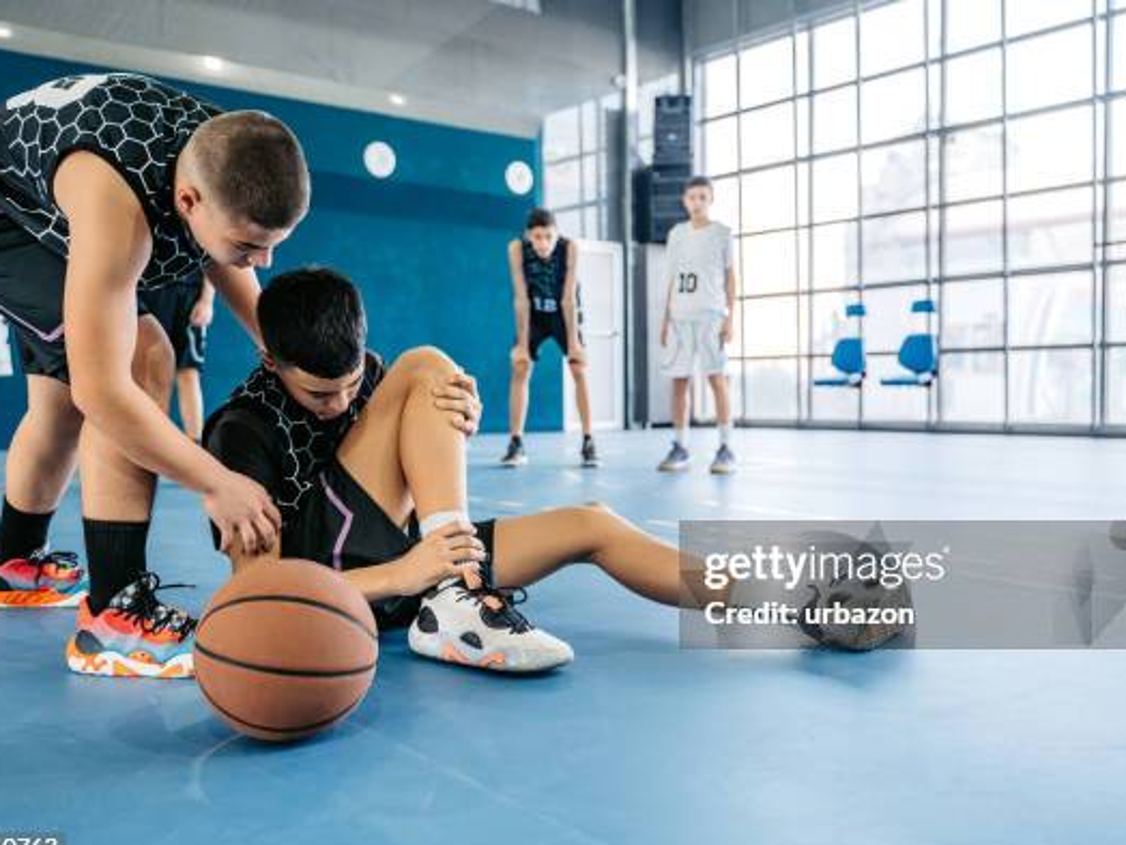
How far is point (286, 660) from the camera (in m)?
1.22
